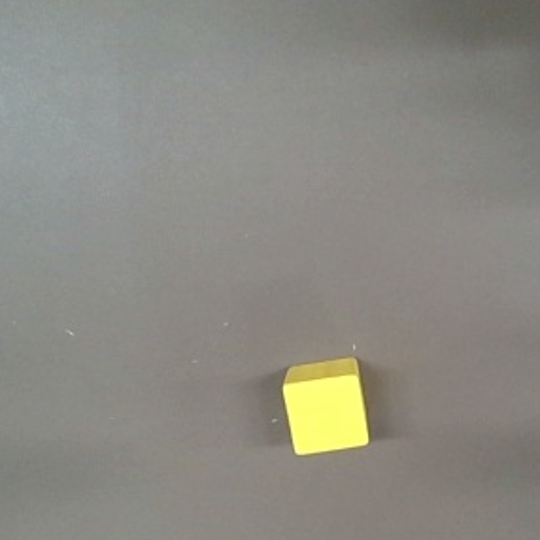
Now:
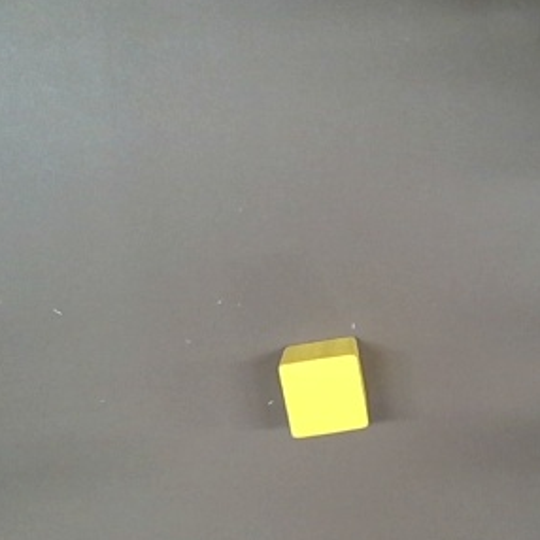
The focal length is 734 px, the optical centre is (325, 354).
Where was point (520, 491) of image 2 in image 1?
[515, 507]
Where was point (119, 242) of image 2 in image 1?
[130, 266]
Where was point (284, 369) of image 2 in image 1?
[287, 388]
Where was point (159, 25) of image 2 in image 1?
[171, 61]
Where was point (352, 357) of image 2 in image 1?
[353, 377]
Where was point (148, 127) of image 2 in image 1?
[159, 157]
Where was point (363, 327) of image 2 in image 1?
[364, 348]
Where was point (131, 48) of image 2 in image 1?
[144, 82]
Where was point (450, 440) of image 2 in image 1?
[447, 458]
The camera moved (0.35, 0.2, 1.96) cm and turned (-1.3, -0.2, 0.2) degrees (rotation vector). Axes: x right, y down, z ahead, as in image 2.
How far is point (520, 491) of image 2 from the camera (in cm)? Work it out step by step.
Same point in image 1: (515, 507)
Lens distortion: small
Without the rotation = (515, 507) rotated by (1.3, 0.2, -0.2) degrees = (517, 489)
Parallax in x = 517 - 520 = -3 px, too small to triangulate
Depth: about 52.5 cm
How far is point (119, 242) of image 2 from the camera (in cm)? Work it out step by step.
Same point in image 1: (130, 266)
Lens distortion: small
Without the rotation = (130, 266) rotated by (1.3, 0.2, -0.2) degrees = (132, 250)
Parallax in x = 132 - 119 = 13 px
Pixels from centre = 132 - 325 = -193 px
Depth = (focal length * move right - pixels from centre * move ahead) / parallax = (734 * 0.35 - (-193) * 1.96) / 13 = (256.9 - (-378.28)) / 13 = 635.18 / 13 = 48.9 cm
